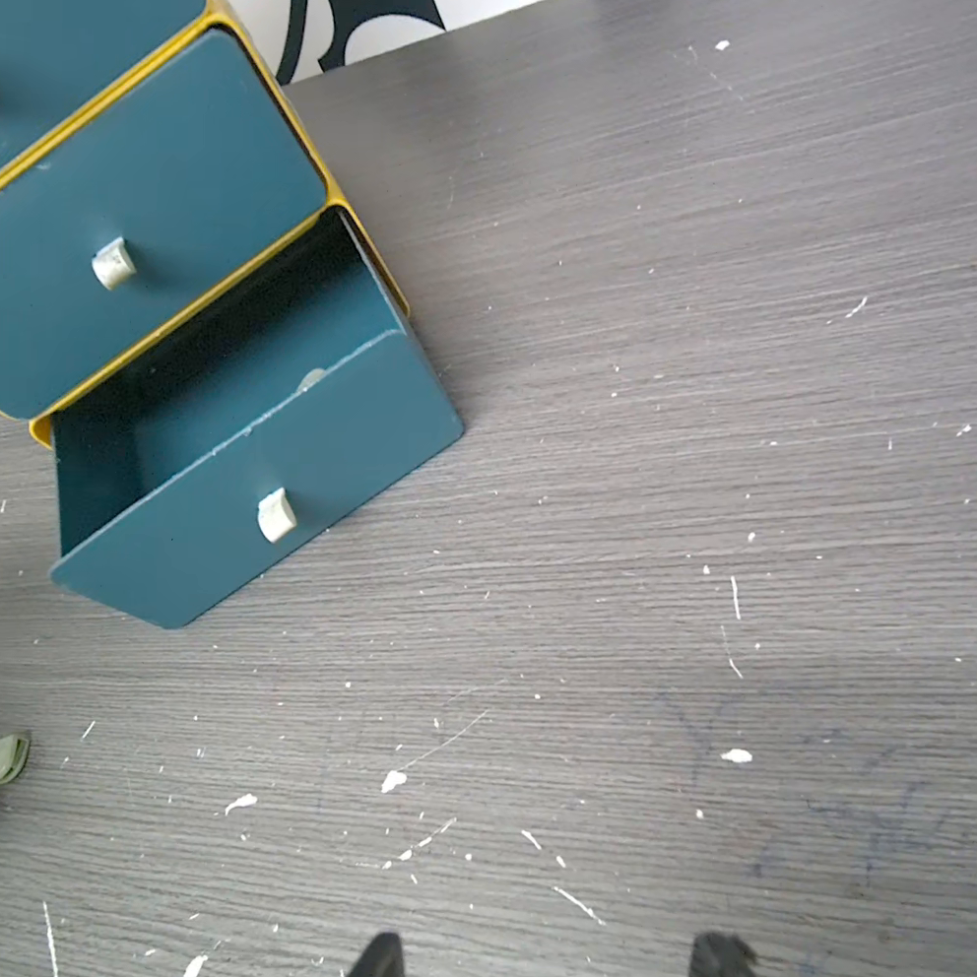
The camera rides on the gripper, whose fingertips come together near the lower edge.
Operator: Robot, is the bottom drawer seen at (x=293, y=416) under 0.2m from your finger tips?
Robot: no
